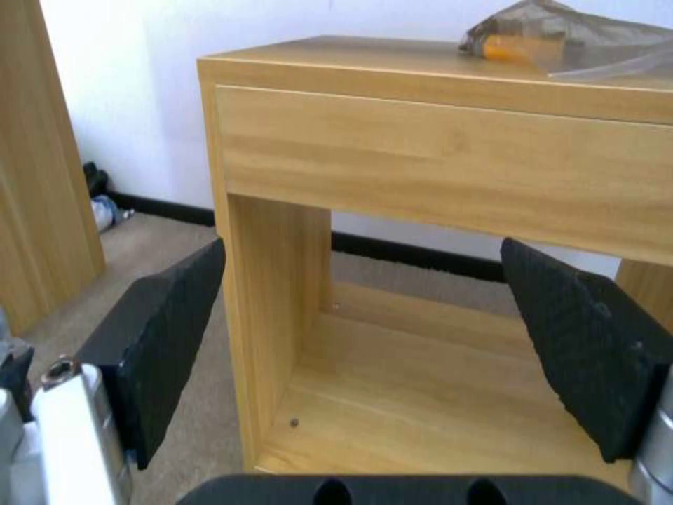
Prompt: If I'm looking through this camera, how far away is pixel x=338, y=346? Roughly is fine.
Response: 696 mm

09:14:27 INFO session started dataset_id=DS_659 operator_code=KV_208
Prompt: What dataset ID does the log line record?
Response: The log line records the dataset ID DS_659.

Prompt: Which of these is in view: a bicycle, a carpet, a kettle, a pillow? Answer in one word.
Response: Carpet

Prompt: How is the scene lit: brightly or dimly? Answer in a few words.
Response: Brightly lit

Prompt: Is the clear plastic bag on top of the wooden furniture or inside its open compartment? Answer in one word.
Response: Top

Prompt: The low open wooden cabinet seen at x=449, y=162 is how far from pixel x=596, y=39? Roughly is fine.
Response: 138 mm

Prompt: How much distance separates the camera from the low open wooden cabinet seen at x=449, y=162? Roughly is fine.
Response: 286 mm

